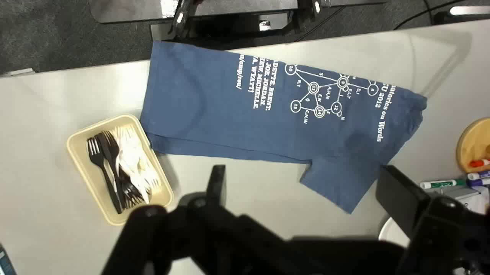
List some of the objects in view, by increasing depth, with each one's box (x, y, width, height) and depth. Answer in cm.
- beige plastic tray: [67, 115, 106, 111], 59.9 cm
- black plastic fork: [87, 138, 35, 76], 60.1 cm
- black plastic fork: [95, 131, 32, 78], 60.6 cm
- blue t-shirt: [141, 42, 285, 171], 62.0 cm
- round wooden board: [457, 118, 33, 55], 73.6 cm
- green marker: [420, 179, 46, 10], 74.9 cm

